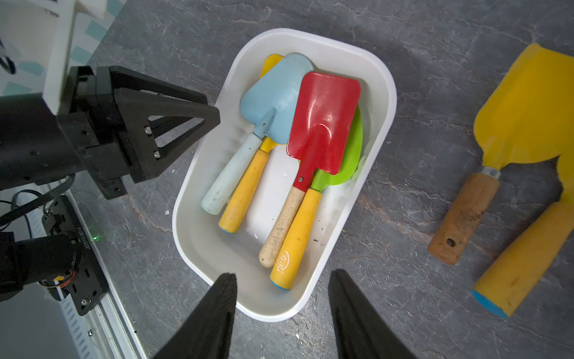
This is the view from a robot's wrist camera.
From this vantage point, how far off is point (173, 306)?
29.4 cm
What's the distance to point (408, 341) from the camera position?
20.3 cm
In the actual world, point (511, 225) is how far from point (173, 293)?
40.7 cm
